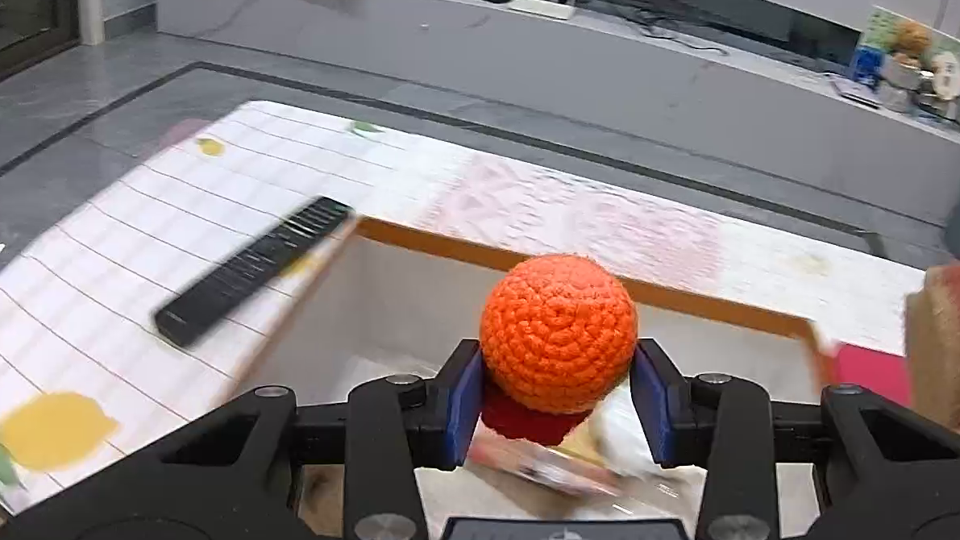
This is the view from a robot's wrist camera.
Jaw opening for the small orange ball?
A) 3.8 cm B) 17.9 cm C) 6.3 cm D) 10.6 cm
A) 3.8 cm
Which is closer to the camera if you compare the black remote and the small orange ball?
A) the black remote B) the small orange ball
B) the small orange ball
